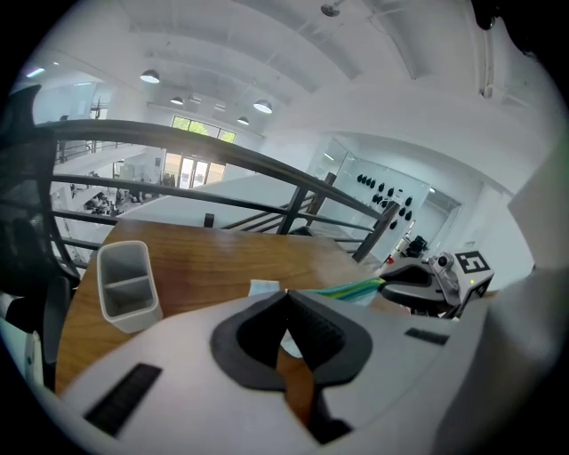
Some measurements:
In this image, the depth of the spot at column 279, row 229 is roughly 82 cm.
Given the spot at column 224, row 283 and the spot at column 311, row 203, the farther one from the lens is the spot at column 311, row 203.
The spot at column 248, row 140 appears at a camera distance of 557 cm.
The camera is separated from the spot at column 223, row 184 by 184 cm.
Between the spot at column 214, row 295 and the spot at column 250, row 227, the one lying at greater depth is the spot at column 250, row 227.
